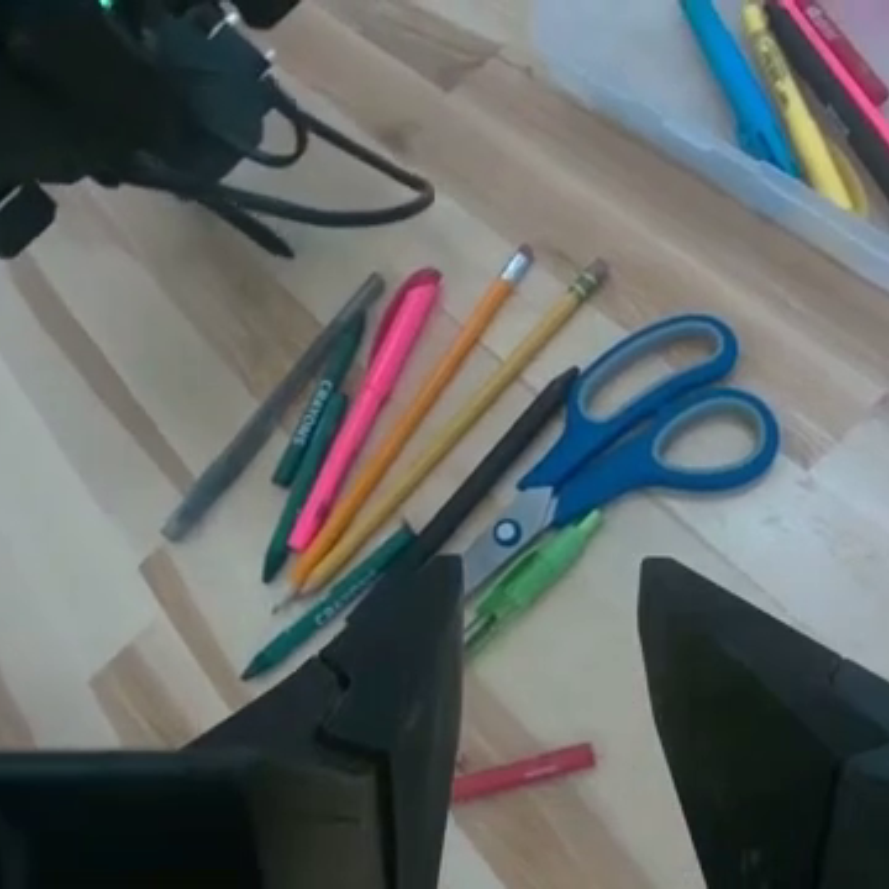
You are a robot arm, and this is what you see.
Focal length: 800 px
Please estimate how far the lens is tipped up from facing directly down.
29 deg.
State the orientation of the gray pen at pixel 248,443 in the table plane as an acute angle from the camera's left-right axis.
51 deg.
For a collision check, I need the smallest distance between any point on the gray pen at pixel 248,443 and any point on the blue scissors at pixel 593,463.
11.2 cm.
